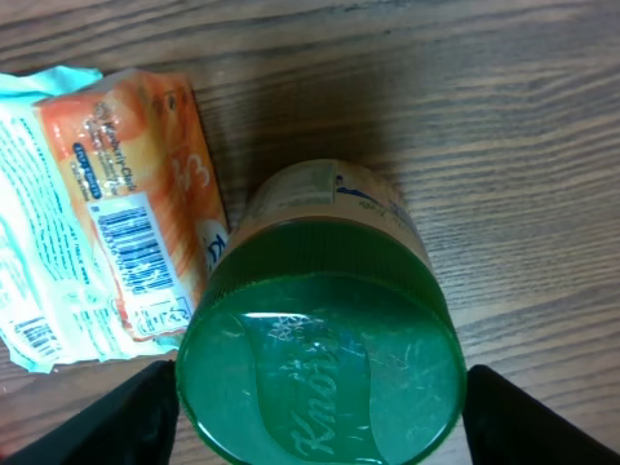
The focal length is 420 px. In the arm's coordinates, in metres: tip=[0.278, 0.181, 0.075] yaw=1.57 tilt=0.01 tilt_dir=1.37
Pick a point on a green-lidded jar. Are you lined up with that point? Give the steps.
Green-lidded jar: pixel (327, 375)
Going straight down, the gripper lands at: (323, 384)
Gap right in the picture ≈ 0.001 m
Gap up in the picture ≈ 0.008 m
Picture right, in the arm's axes = (cos(yaw), sin(yaw)) = (cos(1.57), sin(1.57)) = (0.001, 1.000)
Picture up, in the arm's axes = (-sin(yaw), cos(yaw)) = (-1.000, 0.001)
Move = gap right × picture right + gap up × picture up = 0.001 × (0.001, 1.000) + 0.008 × (-1.000, 0.001) = (-0.008, 0.001) m
Goal = tip + move = (0.278, 0.181) + (-0.008, 0.001) = (0.270, 0.182) m
Distance to move = √((-0.008)² + 0.001²) = 0.008 m
Lined up (within 0.02 m)? 0.008 < 0.02, so yes
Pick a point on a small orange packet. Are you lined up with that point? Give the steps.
Small orange packet: pixel (136, 194)
Going straight down, the gripper lands at: (323, 384)
Gap right in the picture ≈ -0.049 m
Gap up in the picture ≈ 0.034 m
Picture right, in the arm's axes = (cos(yaw), sin(yaw)) = (cos(1.57), sin(1.57)) = (0.001, 1.000)
Picture up, in the arm's axes = (-sin(yaw), cos(yaw)) = (-1.000, 0.001)
Move = gap right × picture right + gap up × picture up = -0.049 × (0.001, 1.000) + 0.034 × (-1.000, 0.001) = (-0.034, -0.049) m
Goal = tip + move = (0.278, 0.181) + (-0.034, -0.049) = (0.244, 0.132) m
Distance to move = √((-0.034)² + (-0.049)²) = 0.060 m
Lined up (within 0.02 m)? 0.060 ≥ 0.02, so no
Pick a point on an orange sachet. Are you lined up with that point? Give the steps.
Orange sachet: pixel (127, 221)
Going straight down, the gripper lands at: (323, 384)
Gap right in the picture ≈ -0.052 m
Gap up in the picture ≈ 0.027 m
Picture right, in the arm's axes = (cos(yaw), sin(yaw)) = (cos(1.57), sin(1.57)) = (0.001, 1.000)
Picture up, in the arm's axes = (-sin(yaw), cos(yaw)) = (-1.000, 0.001)
Move = gap right × picture right + gap up × picture up = -0.052 × (0.001, 1.000) + 0.027 × (-1.000, 0.001) = (-0.027, -0.052) m
Goal = tip + move = (0.278, 0.181) + (-0.027, -0.052) = (0.251, 0.129) m
Distance to move = √((-0.027)² + (-0.052)²) = 0.059 m
Lined up (within 0.02 m)? 0.059 ≥ 0.02, so no
